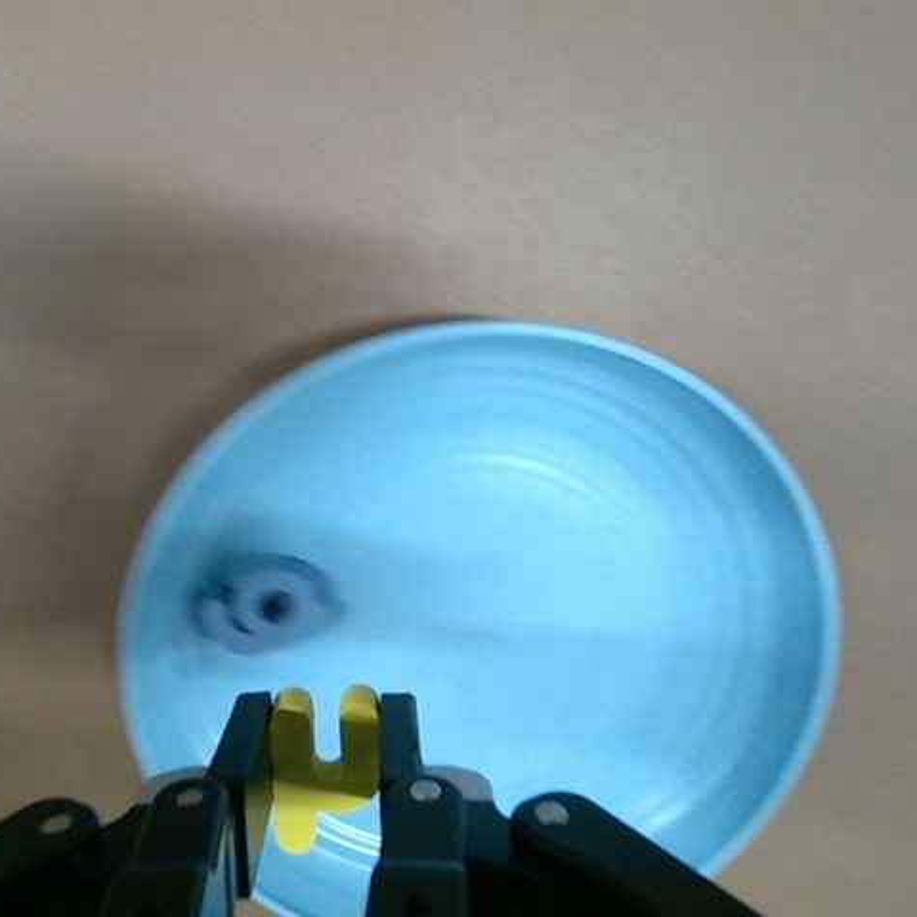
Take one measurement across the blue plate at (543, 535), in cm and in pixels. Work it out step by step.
Real span ≈ 18.7 cm
Edges: (152, 514), (837, 636)
Apparent span = √((837 − 152)² + (636 − 514)²) = 696 px
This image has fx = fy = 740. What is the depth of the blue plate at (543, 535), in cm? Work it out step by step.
Depth = focal length × real span ÷ apparent span = 740 × 18.7 ÷ 696 = 19.9 cm
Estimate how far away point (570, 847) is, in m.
0.101
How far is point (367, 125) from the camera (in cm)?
18.9
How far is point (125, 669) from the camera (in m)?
0.199
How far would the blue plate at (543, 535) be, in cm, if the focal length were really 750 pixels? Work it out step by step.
Depth = focal length × real span ÷ apparent span = 750 × 18.7 ÷ 696 = 20.2 cm
